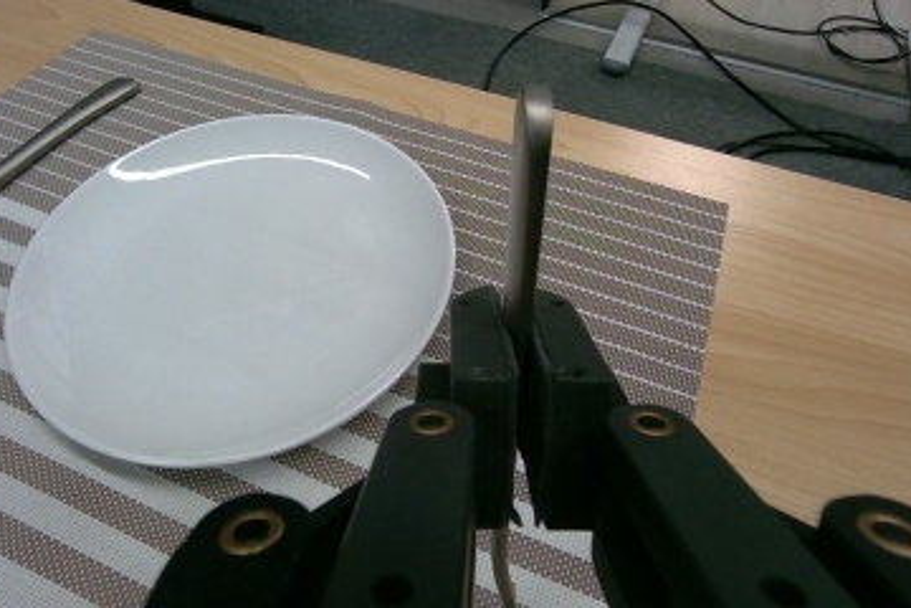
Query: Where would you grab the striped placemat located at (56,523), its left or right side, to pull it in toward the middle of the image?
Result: right
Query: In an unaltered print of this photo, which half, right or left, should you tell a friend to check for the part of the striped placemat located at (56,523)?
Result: left
